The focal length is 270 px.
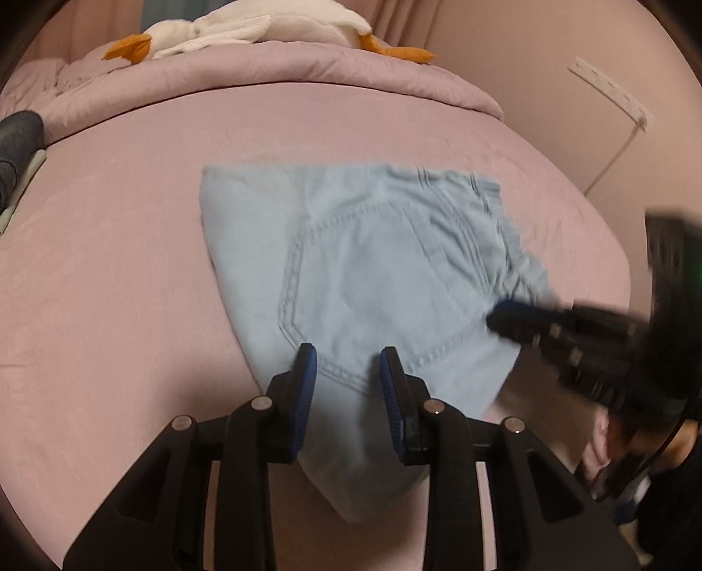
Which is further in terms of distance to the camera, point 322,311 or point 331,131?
point 331,131

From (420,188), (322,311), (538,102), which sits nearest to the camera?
(322,311)

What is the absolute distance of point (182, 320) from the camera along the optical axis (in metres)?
0.12

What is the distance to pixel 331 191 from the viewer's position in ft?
0.55

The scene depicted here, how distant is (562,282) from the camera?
0.23m

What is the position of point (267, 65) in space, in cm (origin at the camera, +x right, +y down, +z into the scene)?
(-13.7, -36.2, 31.5)

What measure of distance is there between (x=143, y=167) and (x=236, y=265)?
0.550 feet

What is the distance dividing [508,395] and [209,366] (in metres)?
0.17

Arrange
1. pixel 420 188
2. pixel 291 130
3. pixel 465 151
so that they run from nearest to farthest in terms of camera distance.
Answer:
pixel 420 188
pixel 291 130
pixel 465 151

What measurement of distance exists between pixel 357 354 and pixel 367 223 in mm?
82

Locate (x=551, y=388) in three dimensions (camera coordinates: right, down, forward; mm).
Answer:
(148, 74, 149)

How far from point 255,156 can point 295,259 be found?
0.446 feet

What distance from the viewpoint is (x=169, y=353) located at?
107 mm

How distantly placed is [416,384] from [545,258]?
0.25 meters

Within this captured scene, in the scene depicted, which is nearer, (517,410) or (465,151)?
(517,410)

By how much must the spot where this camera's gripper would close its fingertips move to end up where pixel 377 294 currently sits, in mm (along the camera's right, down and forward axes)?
(14, -31, 11)

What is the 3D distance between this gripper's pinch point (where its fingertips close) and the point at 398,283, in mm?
48

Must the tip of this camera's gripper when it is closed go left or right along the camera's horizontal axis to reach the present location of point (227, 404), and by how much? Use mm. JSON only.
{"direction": "left", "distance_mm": 55}

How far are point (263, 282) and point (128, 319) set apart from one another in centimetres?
8.1

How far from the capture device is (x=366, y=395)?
0.11 m

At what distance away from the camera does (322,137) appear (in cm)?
25.5

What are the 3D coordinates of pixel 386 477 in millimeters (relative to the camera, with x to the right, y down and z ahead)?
(15, 80, 93)

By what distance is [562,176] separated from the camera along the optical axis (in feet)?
1.56

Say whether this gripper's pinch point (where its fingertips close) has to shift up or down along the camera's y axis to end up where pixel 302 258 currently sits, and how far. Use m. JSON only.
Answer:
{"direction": "up", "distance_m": 0.050}

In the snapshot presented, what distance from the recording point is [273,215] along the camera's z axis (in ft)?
0.48

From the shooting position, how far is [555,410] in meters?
0.14
